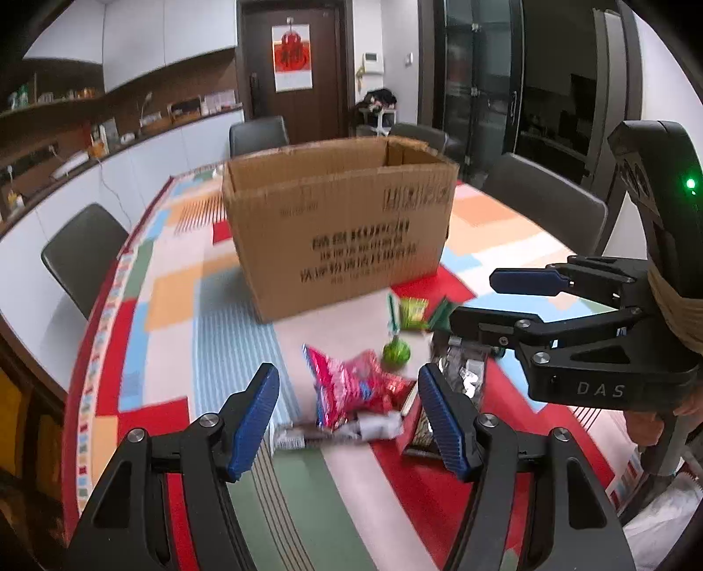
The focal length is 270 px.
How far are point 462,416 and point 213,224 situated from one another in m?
0.551

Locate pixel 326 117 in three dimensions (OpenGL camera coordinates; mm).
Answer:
(-204, 1698, -2104)

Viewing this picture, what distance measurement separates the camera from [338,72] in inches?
71.39

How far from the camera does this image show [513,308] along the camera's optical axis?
295 mm

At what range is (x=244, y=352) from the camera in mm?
261

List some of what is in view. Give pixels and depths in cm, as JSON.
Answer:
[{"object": "green lollipop", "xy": [396, 349], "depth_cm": 23.4}, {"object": "open cardboard box", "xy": [338, 224], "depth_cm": 23.7}, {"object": "yellow-green candy", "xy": [413, 312], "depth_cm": 27.9}]

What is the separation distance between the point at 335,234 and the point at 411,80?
2.145 meters

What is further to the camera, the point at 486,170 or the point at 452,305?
the point at 486,170

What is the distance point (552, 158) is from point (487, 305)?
3.366m

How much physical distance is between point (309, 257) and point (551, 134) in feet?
12.313

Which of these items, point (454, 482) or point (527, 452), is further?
point (454, 482)

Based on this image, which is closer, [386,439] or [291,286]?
[386,439]

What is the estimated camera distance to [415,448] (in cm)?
17.8

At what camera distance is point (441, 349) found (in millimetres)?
243

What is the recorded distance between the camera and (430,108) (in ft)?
5.160

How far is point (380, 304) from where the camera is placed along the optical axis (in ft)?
1.012

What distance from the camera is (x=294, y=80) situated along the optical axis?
1.756m

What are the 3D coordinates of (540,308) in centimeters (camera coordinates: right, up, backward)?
(25.4, -1.3, -29.3)
